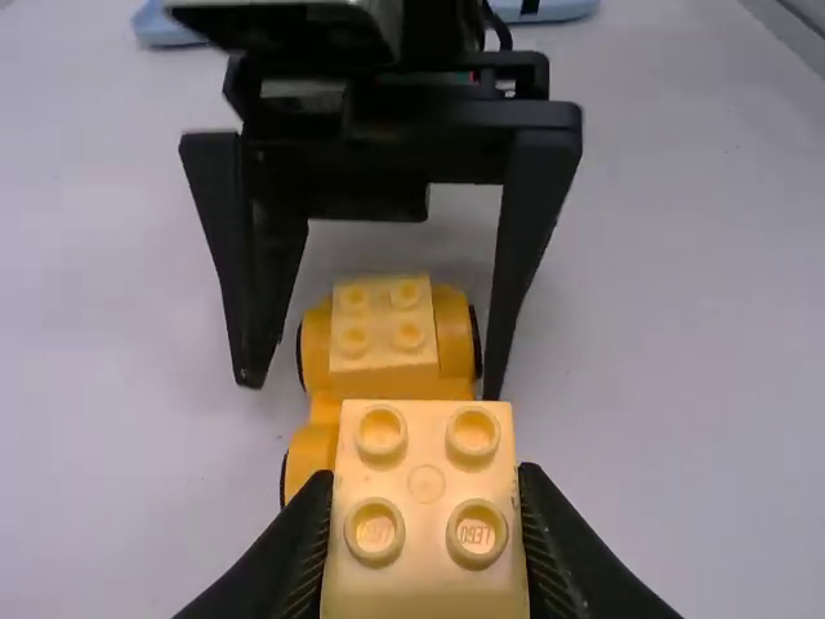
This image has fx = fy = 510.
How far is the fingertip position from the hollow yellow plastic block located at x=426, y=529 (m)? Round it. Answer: 0.01 m.
